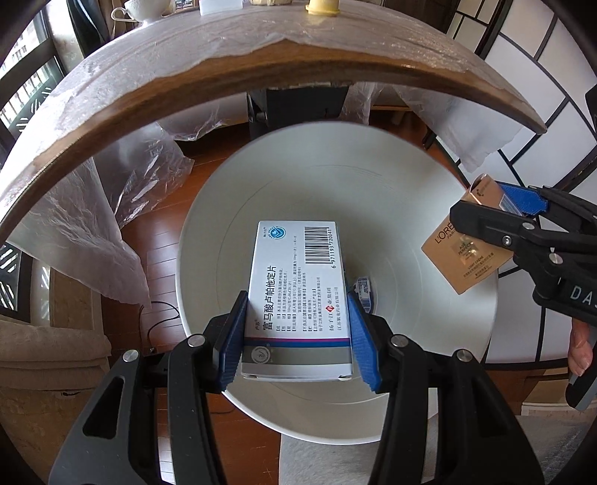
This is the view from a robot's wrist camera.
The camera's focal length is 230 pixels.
* **breadth of the white medicine box at [299, 295]:** 46 mm
* **the white medicine box at [299, 295] to the white round bin at [429, 209] straight line:** 185 mm
* **foreground pick, the tan carton at [465, 254] vs the white round bin at [429, 209]:** the tan carton
